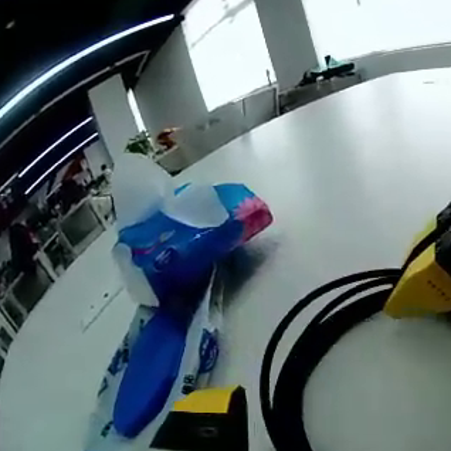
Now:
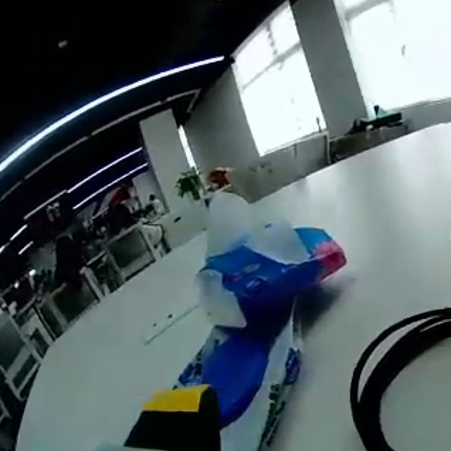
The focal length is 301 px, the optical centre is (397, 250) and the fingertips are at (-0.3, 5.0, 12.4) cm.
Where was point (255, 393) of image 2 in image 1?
[172, 385]
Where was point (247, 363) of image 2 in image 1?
[163, 349]
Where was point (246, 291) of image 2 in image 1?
[155, 265]
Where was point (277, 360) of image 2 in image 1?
[192, 345]
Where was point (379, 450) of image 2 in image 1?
out of view
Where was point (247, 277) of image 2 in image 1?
[158, 248]
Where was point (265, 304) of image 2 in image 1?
[178, 277]
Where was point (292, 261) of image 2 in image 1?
[209, 224]
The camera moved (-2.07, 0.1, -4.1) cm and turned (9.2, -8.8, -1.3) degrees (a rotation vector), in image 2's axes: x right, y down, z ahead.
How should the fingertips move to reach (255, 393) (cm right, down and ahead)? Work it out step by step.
Match in image 1: (172, 385)
Lens distortion: too large to triangulate
Depth ~ 18.2 cm
Right of the camera ~ -10.2 cm
Down from the camera ~ 10.3 cm
From the fingertips = (right, down, depth) - fingertips = (-10.2, 10.3, 18.2) - (-0.3, 5.0, 12.4) = (-9.9, 5.3, 5.8) cm
Between the fingers? no
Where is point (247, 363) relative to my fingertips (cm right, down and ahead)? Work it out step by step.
Match in image 1: (163, 349)
Lens distortion: too large to triangulate
Depth ~ 20.9 cm
Right of the camera ~ -12.2 cm
Down from the camera ~ 9.2 cm
From the fingertips = (right, down, depth) - fingertips = (-12.2, 9.2, 20.9) - (-0.3, 5.0, 12.4) = (-11.9, 4.2, 8.5) cm
Between the fingers? no
